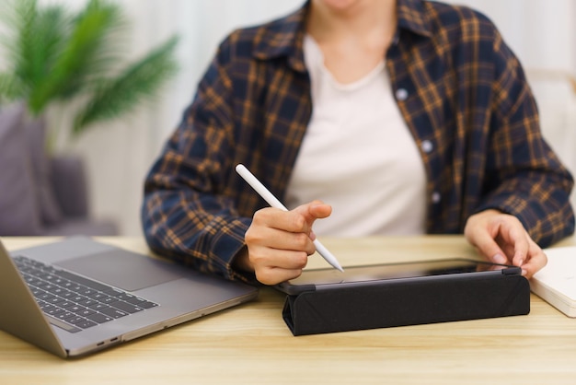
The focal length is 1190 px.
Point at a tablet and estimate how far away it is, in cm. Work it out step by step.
Location: (392, 274)
Edge pixels: (276, 286), (519, 268)
Size in the image = √((519 - 276)² + (286 - 268)²) = 244 px
Real size ≈ 24.2 cm
Distance from the camera = focal length · real size / size in the image = 1190 · 24.2 / 244 = 118.0 cm
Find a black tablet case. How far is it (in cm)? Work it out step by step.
Location: (406, 303)
Edge pixels: (282, 314), (529, 292)
Size in the image = √((529 - 282)² + (314 - 292)²) = 248 px
Real size ≈ 23.5 cm
Distance from the camera = focal length · real size / size in the image = 1190 · 23.5 / 248 = 112.8 cm
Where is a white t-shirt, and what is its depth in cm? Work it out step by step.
Location: (358, 156)
Edge pixels: (308, 36), (382, 233)
Size in the image = √((382 - 308)² + (233 - 36)²) = 210 px
Real size ≈ 29.5 cm
Distance from the camera = focal length · real size / size in the image = 1190 · 29.5 / 210 = 167.2 cm
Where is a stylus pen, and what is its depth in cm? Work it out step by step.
Location: (282, 207)
Edge pixels: (237, 165), (342, 271)
Size in the image = √((342 - 237)² + (271 - 165)²) = 149 px
Real size ≈ 14.8 cm
Distance from the camera = focal length · real size / size in the image = 1190 · 14.8 / 149 = 118.2 cm
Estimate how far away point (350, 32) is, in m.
1.724
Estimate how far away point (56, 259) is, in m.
1.349
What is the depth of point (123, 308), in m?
1.161
